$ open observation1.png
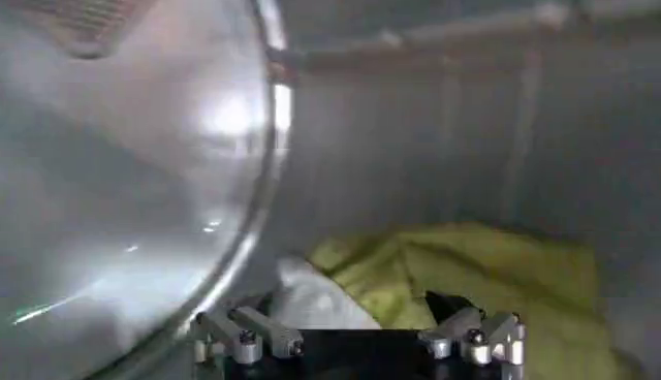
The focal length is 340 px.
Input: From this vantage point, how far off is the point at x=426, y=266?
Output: Approximately 266 millimeters.
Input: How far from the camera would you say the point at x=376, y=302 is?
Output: Approximately 283 millimeters.
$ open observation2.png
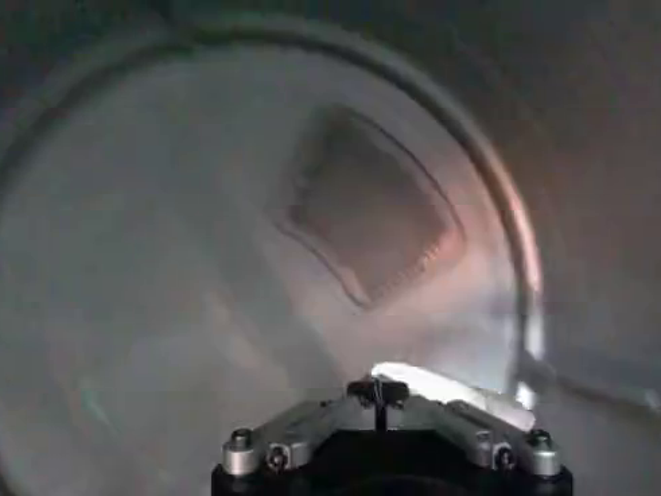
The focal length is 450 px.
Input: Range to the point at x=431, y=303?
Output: Approximately 544 millimeters.
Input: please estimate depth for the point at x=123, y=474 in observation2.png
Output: Approximately 466 millimeters.
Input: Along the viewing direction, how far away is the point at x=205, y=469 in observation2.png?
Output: Approximately 484 millimeters.
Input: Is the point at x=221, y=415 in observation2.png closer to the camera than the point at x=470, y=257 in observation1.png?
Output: No.
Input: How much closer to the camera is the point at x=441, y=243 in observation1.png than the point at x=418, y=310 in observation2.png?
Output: 272 millimeters.
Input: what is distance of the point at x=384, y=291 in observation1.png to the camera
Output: Approximately 282 millimeters.
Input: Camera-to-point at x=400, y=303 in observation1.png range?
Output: Approximately 276 millimeters.
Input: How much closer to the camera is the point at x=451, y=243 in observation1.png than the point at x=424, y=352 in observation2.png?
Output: 269 millimeters.
